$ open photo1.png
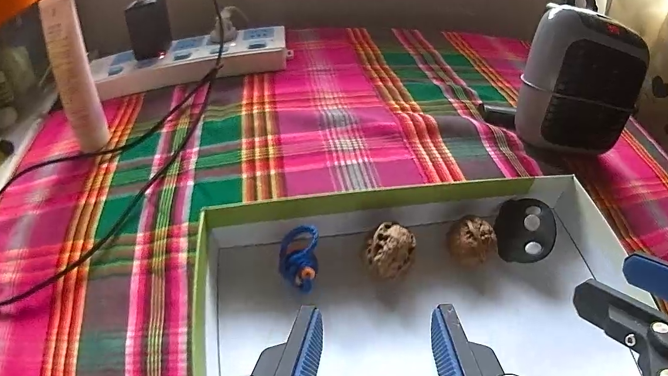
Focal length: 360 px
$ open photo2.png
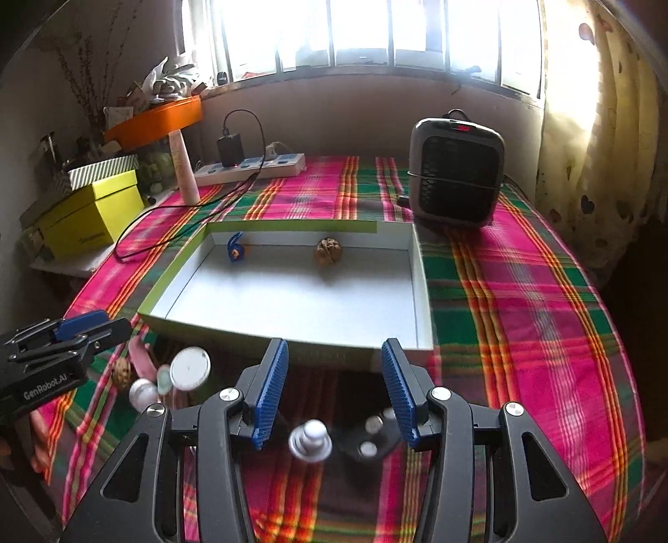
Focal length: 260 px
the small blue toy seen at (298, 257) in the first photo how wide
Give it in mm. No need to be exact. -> roughly 20 millimetres
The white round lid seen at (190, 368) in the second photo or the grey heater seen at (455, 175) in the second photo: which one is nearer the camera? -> the white round lid
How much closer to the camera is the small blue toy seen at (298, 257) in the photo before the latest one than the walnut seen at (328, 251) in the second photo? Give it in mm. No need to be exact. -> 69 millimetres
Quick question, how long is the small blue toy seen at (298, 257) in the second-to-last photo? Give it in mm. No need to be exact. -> roughly 33 millimetres
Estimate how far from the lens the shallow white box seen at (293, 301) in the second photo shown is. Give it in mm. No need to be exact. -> roughly 228 millimetres
